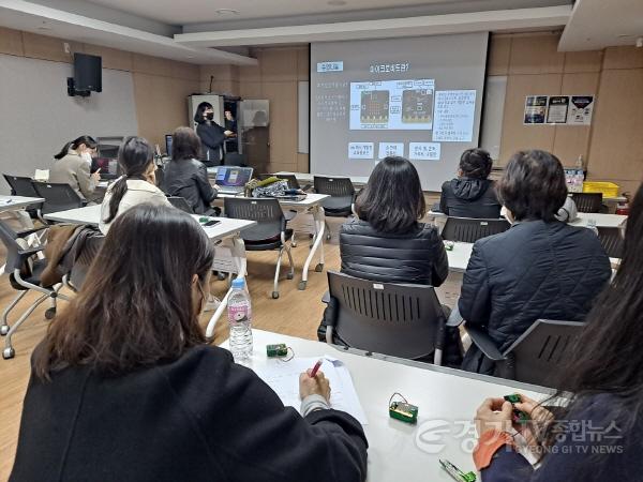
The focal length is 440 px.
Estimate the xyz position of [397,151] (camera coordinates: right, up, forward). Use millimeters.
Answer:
(1238, 1466, 7207)

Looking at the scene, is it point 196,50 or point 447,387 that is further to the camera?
point 196,50

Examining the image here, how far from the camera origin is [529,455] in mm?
921

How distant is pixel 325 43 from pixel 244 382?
7310mm

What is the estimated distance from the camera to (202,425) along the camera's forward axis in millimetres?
688

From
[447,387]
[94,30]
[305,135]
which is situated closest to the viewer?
[447,387]

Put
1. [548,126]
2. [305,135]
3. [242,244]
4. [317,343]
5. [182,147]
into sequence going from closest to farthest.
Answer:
[317,343] < [242,244] < [182,147] < [548,126] < [305,135]

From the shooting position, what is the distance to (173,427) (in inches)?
26.8

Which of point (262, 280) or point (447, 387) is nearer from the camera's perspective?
point (447, 387)

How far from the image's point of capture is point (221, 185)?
209 inches

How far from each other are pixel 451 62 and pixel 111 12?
4.84 m

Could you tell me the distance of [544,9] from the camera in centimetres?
516

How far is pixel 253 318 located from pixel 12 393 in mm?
1580

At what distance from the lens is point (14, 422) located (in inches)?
86.9

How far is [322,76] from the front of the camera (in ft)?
24.2

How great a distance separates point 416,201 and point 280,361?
1.05 m

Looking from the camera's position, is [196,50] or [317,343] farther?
[196,50]

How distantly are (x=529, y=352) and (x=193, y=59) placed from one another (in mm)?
7943

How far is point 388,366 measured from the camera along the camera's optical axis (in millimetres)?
1355

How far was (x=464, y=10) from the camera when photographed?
579cm

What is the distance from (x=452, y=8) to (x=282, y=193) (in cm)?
366

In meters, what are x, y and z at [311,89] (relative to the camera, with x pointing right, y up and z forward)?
(-0.17, 2.59, 7.51)

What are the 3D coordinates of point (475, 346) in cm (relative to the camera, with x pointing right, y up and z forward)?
(64, -44, 182)
